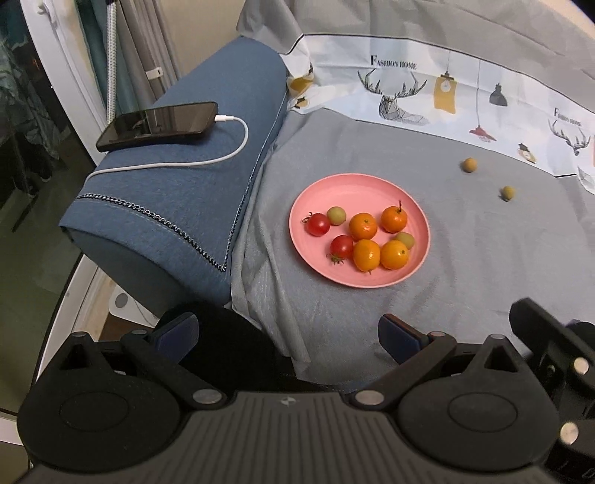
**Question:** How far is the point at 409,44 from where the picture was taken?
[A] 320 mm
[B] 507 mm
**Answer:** B

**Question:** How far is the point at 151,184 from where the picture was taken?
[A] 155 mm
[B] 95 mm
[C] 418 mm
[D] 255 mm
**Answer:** D

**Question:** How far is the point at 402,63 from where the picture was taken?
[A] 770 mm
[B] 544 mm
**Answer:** B

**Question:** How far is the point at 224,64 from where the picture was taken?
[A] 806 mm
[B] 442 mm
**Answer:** B

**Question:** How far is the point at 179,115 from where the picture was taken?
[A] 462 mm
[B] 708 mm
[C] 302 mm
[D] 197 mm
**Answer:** C

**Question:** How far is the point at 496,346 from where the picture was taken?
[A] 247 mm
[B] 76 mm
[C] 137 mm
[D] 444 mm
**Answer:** B

